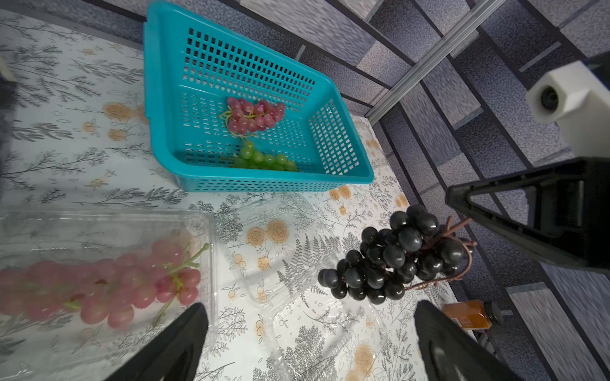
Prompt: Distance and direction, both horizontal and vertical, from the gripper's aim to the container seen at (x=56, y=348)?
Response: The lateral and vertical move bringing the gripper in line with the container seen at (x=56, y=348) is 21.6 cm left and 10.9 cm down.

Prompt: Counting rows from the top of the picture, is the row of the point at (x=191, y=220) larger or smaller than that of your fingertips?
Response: The row number is smaller for the point at (x=191, y=220).

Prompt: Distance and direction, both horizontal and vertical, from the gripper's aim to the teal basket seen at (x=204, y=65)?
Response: The lateral and vertical move bringing the gripper in line with the teal basket is 17.7 cm left and 10.0 cm up.

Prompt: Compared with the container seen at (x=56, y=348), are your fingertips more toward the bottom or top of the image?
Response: The fingertips are closer to the top edge than the container seen at (x=56, y=348).

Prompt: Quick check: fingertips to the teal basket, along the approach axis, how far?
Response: Along the tool axis, the teal basket sits beyond the tool tip by 35.3 cm.

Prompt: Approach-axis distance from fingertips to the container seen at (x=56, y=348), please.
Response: The approach depth from the fingertips to the container seen at (x=56, y=348) is about 4.4 cm.

